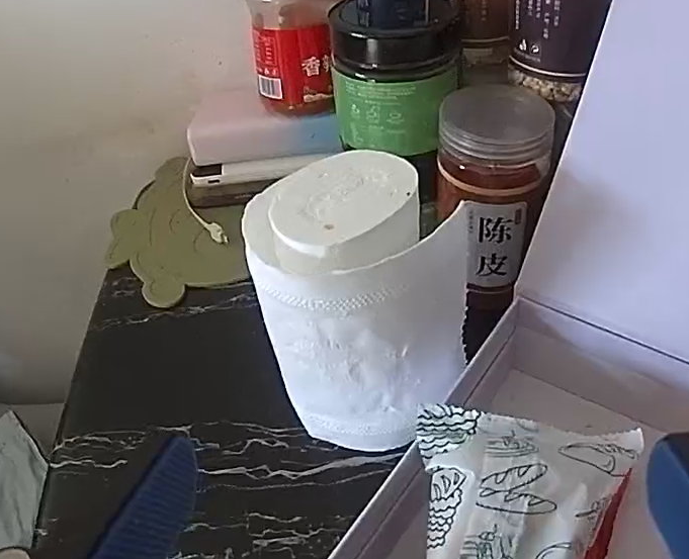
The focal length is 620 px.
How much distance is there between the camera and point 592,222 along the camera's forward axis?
26.9cm

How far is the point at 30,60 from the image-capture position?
0.437 m

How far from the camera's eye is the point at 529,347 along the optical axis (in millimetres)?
304

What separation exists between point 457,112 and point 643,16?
0.346 feet

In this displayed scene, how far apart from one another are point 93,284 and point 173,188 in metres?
0.198

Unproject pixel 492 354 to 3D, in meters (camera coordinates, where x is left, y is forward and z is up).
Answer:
(-0.069, 0.286, -0.036)

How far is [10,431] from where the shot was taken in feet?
1.971

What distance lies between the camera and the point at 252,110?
1.381 feet

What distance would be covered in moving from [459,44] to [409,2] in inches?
1.51

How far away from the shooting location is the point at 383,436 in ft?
0.968

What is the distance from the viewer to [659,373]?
262 millimetres

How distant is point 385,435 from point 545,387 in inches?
3.52

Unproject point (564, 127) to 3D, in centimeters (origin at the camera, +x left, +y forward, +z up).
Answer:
(-11.6, 31.1, 8.2)

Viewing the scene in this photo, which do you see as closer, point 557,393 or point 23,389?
point 557,393

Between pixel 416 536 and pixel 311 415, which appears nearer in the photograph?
pixel 416 536

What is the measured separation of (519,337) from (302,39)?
0.221 meters

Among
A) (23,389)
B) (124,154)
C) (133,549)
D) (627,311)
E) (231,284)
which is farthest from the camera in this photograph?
(23,389)

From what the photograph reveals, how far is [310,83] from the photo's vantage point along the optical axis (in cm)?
38.2

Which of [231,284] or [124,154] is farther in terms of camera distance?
[124,154]

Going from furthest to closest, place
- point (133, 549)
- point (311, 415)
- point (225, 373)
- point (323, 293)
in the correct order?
point (225, 373)
point (311, 415)
point (323, 293)
point (133, 549)

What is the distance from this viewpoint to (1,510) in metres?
0.537

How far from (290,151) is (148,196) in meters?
0.131

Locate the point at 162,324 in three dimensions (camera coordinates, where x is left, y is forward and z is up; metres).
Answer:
(0.116, 0.381, -0.029)
